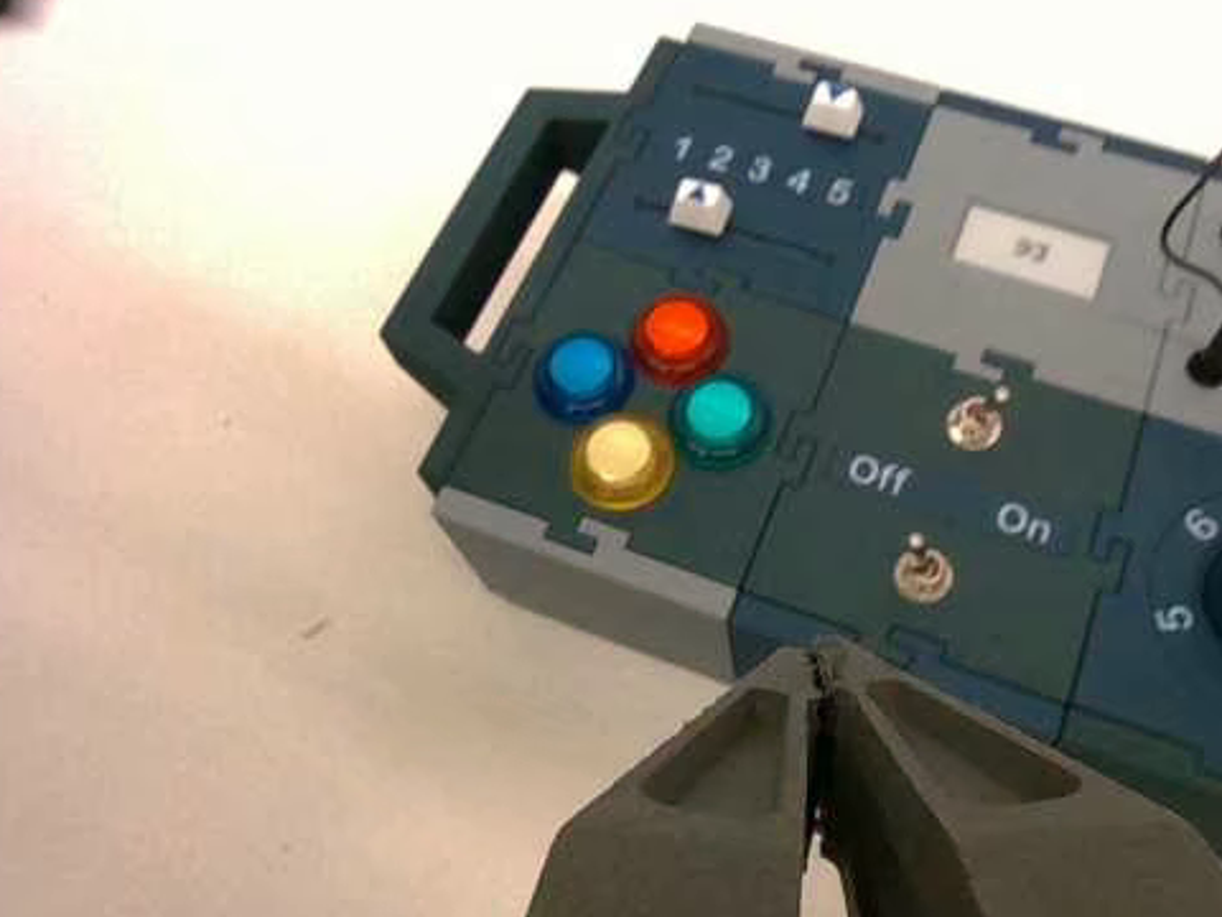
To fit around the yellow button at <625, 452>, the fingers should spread 3.2 cm.
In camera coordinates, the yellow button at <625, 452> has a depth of 33.7 cm.
